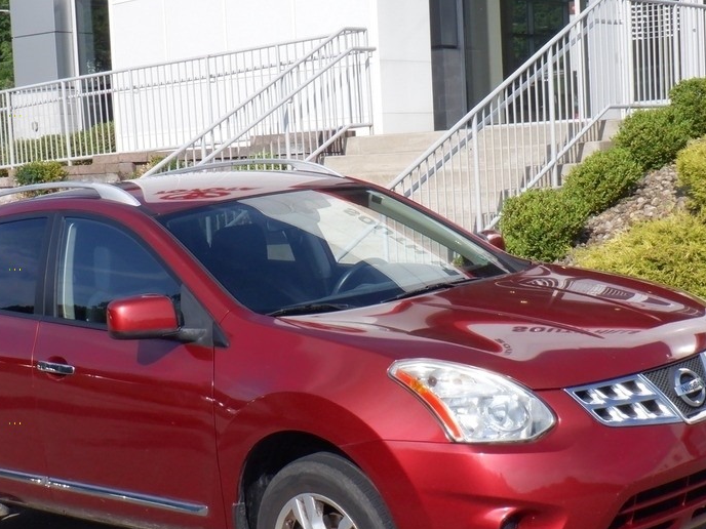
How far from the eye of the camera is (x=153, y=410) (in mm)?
5088

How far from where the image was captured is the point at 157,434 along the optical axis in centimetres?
510

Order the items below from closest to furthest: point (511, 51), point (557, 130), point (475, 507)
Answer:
point (475, 507)
point (557, 130)
point (511, 51)

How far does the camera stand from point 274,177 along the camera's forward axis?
6189mm

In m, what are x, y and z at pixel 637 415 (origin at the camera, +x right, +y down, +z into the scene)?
(0.96, 0.51, 4.35)

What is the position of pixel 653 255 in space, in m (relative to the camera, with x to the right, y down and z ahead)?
(2.07, -0.06, 8.90)

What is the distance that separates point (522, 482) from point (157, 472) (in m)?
1.67

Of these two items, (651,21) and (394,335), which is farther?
(651,21)

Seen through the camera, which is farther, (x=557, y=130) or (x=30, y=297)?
(x=557, y=130)

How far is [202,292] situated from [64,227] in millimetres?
1092

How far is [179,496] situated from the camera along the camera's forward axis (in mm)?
5091

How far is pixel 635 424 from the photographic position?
430 centimetres

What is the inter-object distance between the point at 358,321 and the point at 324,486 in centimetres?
68

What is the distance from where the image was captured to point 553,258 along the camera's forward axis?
10.4 metres

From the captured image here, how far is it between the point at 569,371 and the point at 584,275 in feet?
4.87

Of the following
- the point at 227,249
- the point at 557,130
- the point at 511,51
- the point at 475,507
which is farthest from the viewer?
the point at 511,51

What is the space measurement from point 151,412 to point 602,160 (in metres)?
6.81

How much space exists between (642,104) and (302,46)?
19.9 feet

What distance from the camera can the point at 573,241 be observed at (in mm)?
10640

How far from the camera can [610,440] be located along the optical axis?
423cm

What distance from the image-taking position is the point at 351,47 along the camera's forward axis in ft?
55.4

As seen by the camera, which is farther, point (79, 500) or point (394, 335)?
point (79, 500)

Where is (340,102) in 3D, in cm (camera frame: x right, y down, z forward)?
(-16, -204, 1619)
